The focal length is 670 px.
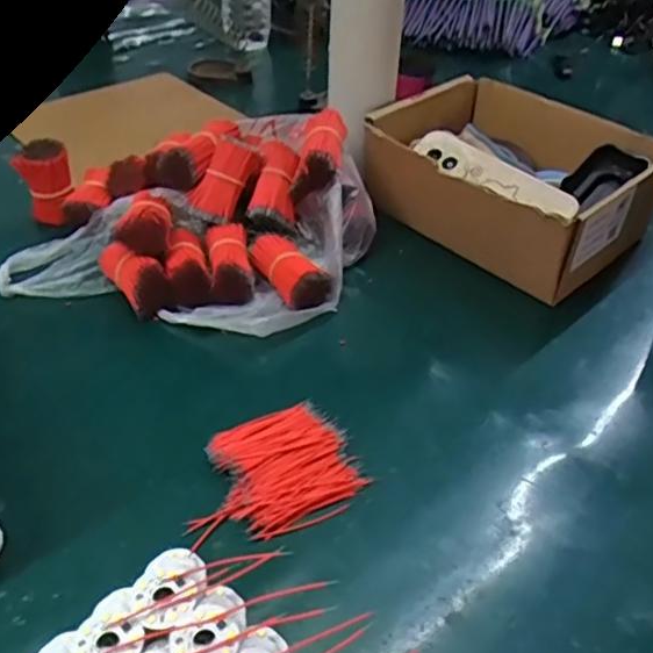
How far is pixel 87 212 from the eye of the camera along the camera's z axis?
0.556m

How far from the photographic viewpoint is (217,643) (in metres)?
0.311

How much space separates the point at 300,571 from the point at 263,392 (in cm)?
13.4

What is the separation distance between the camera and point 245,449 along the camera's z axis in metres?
0.403

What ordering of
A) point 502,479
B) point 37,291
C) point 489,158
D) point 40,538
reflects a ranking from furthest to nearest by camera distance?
point 489,158
point 37,291
point 502,479
point 40,538

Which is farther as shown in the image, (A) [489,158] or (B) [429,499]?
(A) [489,158]

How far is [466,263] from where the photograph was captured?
0.576 metres

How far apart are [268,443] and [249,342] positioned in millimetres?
107

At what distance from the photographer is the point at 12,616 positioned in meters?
0.333

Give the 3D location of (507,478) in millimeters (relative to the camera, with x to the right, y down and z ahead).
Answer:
(110, 92, 407)

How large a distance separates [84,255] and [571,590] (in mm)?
431

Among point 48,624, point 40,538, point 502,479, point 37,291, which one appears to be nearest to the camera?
point 48,624

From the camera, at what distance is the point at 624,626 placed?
13.21 inches

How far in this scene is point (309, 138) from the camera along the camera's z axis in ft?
1.818

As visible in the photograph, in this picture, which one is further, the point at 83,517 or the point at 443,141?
the point at 443,141

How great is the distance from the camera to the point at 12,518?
14.73 inches

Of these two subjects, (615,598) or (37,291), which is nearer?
(615,598)

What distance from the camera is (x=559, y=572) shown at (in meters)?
0.360

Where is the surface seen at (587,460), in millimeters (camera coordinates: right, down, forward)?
(161, 83, 412)

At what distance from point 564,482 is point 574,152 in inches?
14.40

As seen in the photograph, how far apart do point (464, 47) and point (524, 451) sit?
2.409 ft

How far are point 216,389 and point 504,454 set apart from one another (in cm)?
19.5

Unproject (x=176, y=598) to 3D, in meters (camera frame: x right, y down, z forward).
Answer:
(-0.073, 0.132, 0.326)
